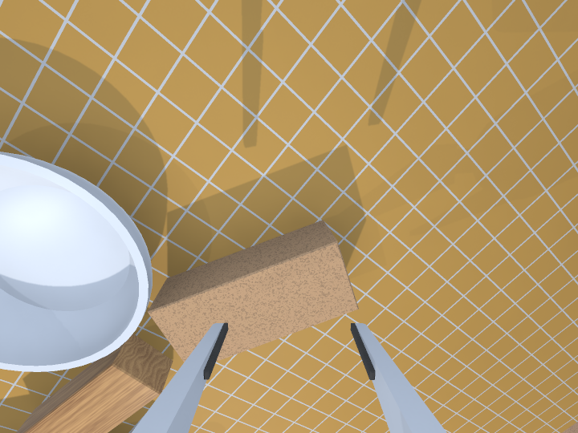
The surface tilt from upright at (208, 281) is 0 degrees.
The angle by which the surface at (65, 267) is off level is 0 degrees.
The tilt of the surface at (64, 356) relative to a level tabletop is 83 degrees.
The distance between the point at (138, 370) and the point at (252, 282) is 4.3 inches.
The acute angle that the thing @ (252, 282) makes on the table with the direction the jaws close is 20 degrees.
